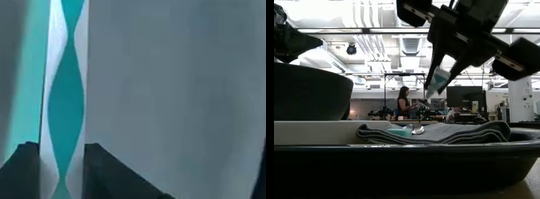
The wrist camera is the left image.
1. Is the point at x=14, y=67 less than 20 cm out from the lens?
yes
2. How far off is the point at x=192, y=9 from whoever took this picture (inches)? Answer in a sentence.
The point at x=192, y=9 has a depth from the camera of 6 in.
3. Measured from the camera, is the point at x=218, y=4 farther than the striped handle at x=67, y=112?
yes
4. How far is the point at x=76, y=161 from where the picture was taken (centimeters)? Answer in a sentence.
The distance from the camera to the point at x=76, y=161 is 10 cm.
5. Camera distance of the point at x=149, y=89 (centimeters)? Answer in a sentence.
The z-distance from the camera to the point at x=149, y=89 is 16 cm.
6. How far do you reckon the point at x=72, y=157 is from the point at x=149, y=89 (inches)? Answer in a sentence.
The point at x=72, y=157 and the point at x=149, y=89 sit about 3 in from each other.
